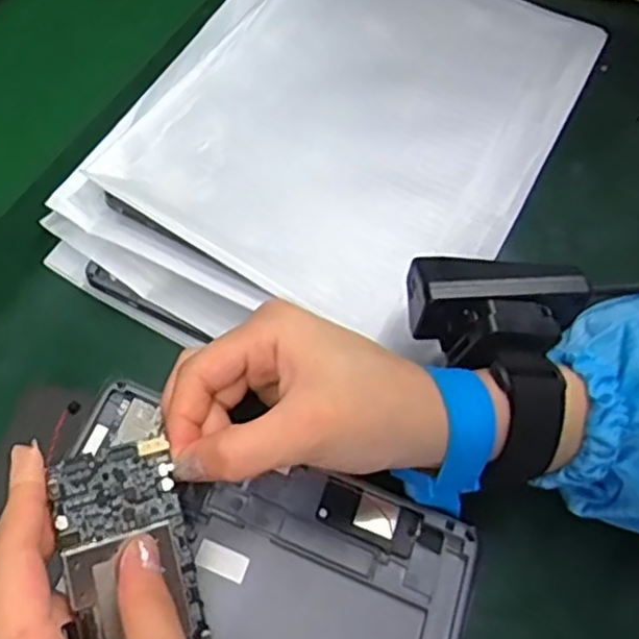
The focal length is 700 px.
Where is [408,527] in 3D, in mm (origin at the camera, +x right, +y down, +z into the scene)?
(35, 85, 304)

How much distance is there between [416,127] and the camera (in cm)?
41.6

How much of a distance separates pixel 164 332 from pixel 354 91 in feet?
0.624

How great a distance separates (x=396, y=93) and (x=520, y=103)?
7.4 cm

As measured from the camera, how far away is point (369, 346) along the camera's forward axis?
27.8 cm

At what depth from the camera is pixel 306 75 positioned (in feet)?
1.372

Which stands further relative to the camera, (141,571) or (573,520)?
(573,520)

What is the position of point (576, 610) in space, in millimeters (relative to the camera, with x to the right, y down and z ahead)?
(107, 122, 325)

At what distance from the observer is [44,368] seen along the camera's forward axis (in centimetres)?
33.8

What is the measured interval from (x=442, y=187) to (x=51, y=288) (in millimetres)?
220

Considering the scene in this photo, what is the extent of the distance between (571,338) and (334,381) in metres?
0.120

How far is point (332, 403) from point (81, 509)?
95 mm

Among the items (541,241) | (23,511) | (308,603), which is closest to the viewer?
(23,511)

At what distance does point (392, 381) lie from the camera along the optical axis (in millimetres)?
272

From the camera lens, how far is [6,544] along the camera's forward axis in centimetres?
20.7

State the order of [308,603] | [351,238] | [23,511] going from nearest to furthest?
1. [23,511]
2. [308,603]
3. [351,238]

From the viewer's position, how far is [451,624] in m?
0.289

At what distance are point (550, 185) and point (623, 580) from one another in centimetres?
22.1

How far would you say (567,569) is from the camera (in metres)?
0.331

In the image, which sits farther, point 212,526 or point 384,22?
point 384,22

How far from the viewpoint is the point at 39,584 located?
0.202 m

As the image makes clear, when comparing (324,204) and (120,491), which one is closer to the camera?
(120,491)

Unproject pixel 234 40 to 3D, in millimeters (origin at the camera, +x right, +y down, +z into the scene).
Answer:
(-53, -172, 417)
